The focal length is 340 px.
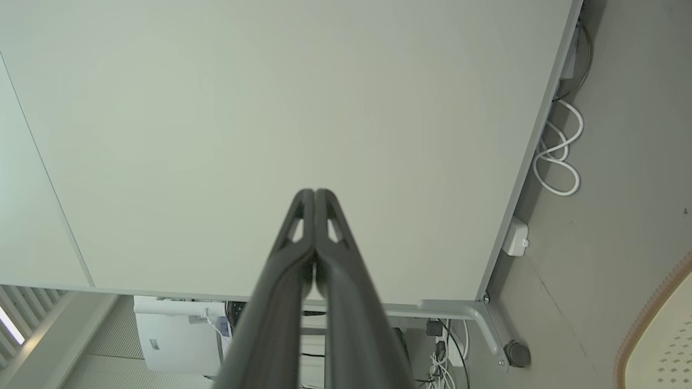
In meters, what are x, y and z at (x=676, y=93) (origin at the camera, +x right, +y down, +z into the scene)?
(0.496, -0.151, 0.507)

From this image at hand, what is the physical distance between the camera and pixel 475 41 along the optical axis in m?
0.643

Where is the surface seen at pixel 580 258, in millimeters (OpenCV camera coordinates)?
(480, 130, 716)

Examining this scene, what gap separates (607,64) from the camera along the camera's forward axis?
640mm

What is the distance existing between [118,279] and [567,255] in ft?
3.871

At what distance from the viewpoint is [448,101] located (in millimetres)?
703

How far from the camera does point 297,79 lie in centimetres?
66.3

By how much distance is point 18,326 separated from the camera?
2.164 meters

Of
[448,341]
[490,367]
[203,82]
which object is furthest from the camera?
[448,341]

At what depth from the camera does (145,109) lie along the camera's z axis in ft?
2.209

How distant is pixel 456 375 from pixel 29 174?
156.4 cm

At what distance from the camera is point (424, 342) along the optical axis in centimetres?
181.0

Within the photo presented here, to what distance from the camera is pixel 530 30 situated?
2.085 feet

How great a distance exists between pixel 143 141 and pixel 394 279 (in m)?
0.744

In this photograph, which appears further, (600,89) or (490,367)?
(490,367)

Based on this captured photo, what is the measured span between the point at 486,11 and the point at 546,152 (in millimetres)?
367

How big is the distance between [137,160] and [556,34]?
3.033ft

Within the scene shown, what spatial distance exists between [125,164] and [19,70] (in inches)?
11.04

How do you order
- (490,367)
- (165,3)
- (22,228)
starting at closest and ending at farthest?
(165,3), (22,228), (490,367)

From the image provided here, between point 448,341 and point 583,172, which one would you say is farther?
point 448,341

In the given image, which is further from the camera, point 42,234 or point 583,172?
point 42,234

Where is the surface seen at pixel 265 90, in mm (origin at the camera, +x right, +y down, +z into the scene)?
(-168, -217, 671)

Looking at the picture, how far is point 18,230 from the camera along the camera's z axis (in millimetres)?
826
